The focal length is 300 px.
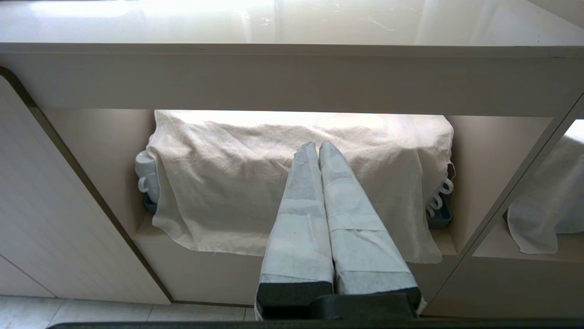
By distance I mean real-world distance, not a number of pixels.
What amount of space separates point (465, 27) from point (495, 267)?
60.8 centimetres

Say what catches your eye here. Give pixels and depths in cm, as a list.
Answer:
- draped cloth (219, 182): 72.7 cm

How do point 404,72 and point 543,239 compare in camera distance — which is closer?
point 404,72

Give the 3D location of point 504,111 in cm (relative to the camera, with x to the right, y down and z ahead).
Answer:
(31.0, -8.5, 43.3)

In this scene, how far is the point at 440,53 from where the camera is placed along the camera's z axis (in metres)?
0.374

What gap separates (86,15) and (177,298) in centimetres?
87.1

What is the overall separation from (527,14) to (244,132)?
0.574m

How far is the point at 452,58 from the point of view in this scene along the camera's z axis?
14.91 inches

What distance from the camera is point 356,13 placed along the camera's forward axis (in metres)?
0.447

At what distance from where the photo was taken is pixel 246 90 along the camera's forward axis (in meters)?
0.434

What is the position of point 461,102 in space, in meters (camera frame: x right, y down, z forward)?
(0.243, -0.096, 0.425)

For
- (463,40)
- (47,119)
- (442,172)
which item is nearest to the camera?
(463,40)

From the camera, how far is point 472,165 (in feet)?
2.164

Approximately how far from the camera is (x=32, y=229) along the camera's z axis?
0.745 meters

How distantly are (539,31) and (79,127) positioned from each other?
763 mm

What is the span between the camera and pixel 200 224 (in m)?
0.762

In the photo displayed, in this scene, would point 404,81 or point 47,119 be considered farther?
point 47,119

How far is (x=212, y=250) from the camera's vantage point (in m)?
0.734
